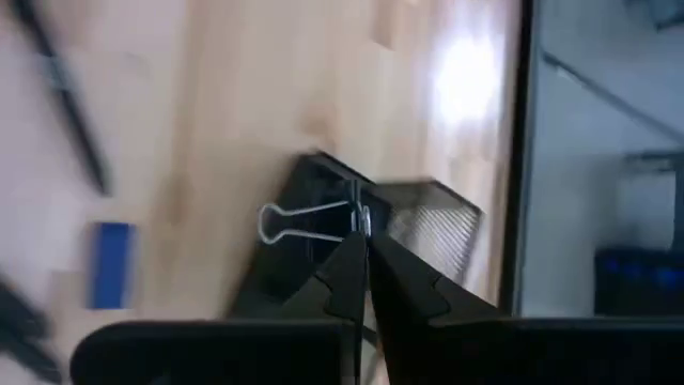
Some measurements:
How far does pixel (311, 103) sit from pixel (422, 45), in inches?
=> It's about 5.4 inches.
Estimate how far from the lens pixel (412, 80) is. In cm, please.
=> Its depth is about 32.5 centimeters.
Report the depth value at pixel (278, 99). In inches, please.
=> Roughly 10.2 inches.
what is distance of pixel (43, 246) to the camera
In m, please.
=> 0.191 meters or so.
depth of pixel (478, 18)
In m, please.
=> 0.374 meters, roughly.
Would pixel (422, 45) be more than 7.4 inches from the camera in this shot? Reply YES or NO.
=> YES
